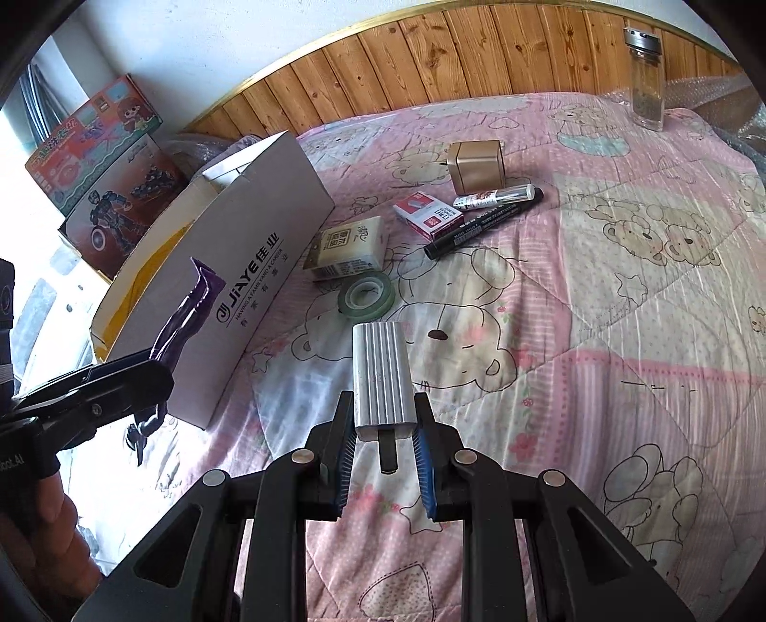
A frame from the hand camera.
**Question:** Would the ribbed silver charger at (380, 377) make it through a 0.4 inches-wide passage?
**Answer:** No

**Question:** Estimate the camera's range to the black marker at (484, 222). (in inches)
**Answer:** 9.3 inches

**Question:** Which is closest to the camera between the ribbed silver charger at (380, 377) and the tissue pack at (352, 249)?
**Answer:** The ribbed silver charger

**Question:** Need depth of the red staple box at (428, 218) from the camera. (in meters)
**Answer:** 0.255 meters

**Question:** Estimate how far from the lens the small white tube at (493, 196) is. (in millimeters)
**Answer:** 236 millimeters

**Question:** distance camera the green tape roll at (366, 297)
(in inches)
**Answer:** 9.9 inches

